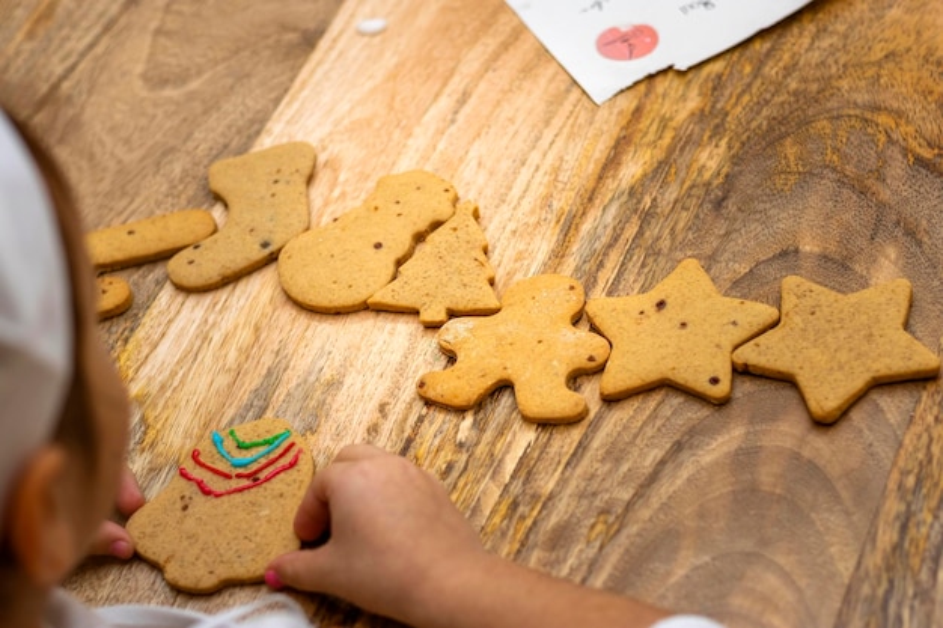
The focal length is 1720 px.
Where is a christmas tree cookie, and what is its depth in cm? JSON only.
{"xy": [445, 274], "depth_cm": 74.2}
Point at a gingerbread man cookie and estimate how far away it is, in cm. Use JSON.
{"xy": [521, 353], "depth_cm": 70.2}
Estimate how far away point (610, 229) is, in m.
0.756
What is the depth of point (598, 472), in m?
0.661
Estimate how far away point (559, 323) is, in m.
0.712
